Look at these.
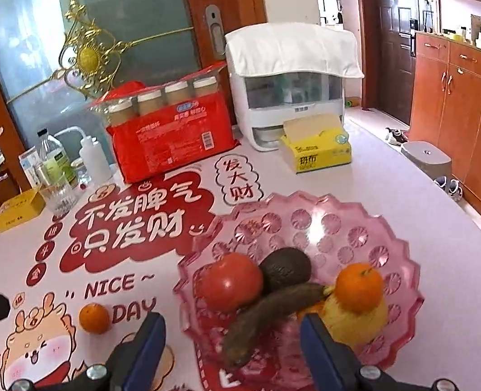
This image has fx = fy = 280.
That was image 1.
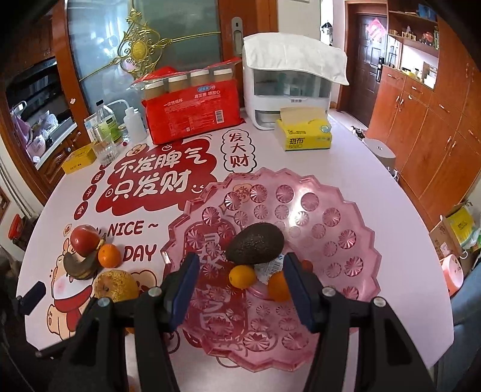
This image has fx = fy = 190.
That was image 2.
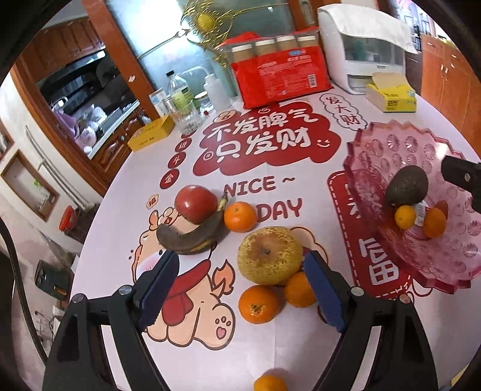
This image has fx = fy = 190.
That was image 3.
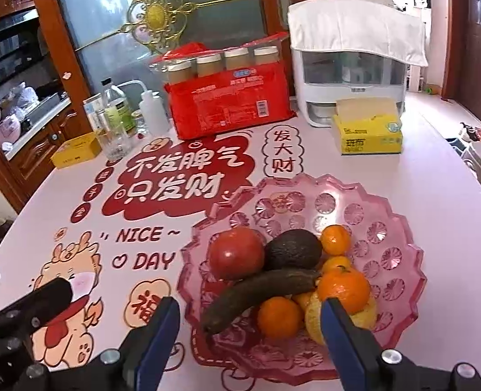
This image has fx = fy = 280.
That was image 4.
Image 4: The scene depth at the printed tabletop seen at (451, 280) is twenty-eight centimetres.
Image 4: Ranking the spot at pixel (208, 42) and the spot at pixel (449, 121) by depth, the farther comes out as the spot at pixel (449, 121).
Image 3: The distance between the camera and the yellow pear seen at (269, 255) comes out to seventeen centimetres.
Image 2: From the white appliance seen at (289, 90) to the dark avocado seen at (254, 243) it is forty-three centimetres.
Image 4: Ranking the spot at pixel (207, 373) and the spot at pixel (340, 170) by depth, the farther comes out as the spot at pixel (340, 170).
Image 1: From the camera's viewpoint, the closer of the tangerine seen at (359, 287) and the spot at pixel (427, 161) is the tangerine seen at (359, 287).
